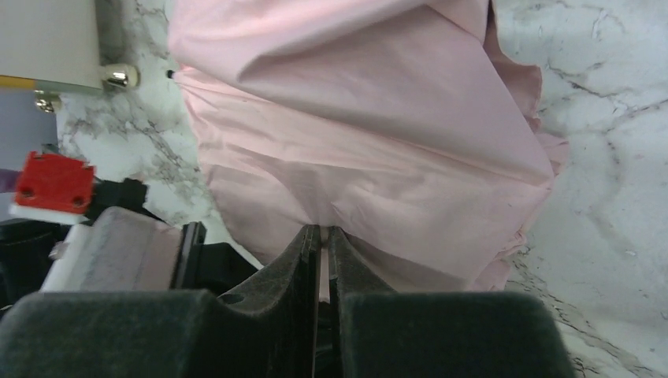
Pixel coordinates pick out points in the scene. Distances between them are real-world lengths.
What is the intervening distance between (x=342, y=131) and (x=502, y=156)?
5.4 centimetres

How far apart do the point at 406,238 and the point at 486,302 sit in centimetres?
9.3

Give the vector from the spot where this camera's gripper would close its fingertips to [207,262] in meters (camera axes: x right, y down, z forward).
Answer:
(-0.054, 0.014, 0.008)

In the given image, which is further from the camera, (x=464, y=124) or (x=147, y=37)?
(x=147, y=37)

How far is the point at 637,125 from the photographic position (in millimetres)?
139

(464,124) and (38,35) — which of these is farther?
(38,35)

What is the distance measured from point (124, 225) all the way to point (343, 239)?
0.070 meters

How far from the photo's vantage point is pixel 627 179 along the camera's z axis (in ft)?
0.472

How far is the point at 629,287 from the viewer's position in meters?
0.149

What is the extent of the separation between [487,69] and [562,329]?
13.5 centimetres

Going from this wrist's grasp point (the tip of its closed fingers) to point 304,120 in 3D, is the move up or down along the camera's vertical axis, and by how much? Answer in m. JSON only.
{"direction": "up", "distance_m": 0.044}

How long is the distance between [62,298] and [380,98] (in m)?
0.096

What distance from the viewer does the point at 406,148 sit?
118 mm

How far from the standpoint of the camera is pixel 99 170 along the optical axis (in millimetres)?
451

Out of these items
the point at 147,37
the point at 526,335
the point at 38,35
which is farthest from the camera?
the point at 147,37

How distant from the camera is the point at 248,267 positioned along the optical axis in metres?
0.176

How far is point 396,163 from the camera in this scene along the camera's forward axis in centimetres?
12.0

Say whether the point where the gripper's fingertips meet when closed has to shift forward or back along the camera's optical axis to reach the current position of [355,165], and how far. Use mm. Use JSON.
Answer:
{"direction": "back", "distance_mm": 25}

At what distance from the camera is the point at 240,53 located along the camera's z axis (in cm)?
10.7

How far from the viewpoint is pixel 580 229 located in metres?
0.156

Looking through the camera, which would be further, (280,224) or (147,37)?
(147,37)

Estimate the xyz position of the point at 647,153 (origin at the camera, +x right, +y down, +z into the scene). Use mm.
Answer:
(128, -15, 139)

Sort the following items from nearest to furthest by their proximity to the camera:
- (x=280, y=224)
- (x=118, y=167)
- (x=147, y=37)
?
(x=280, y=224)
(x=147, y=37)
(x=118, y=167)

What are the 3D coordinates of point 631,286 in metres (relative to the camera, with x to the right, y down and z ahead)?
(0.130, 0.042, 0.148)

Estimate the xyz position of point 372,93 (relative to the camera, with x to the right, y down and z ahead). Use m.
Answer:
(0.012, -0.032, 0.111)

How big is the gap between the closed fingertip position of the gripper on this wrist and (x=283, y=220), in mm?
19

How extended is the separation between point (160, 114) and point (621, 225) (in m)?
0.372
